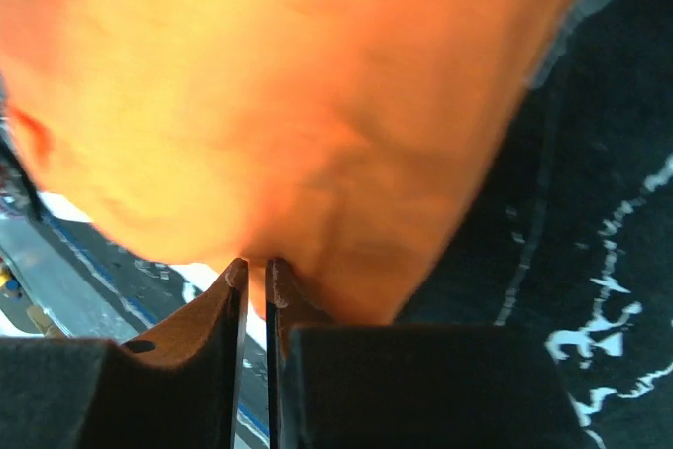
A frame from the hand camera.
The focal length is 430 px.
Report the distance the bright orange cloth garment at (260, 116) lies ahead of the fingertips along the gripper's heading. 13 millimetres
